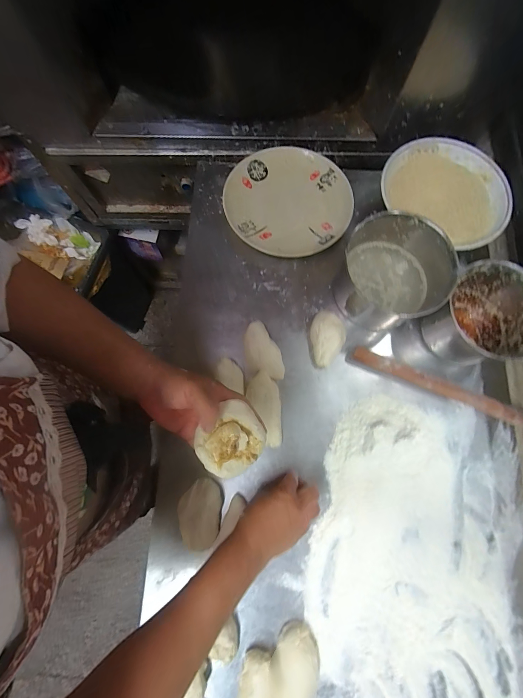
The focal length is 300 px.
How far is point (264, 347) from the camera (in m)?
0.505
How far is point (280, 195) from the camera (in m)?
0.573
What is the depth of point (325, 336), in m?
0.502
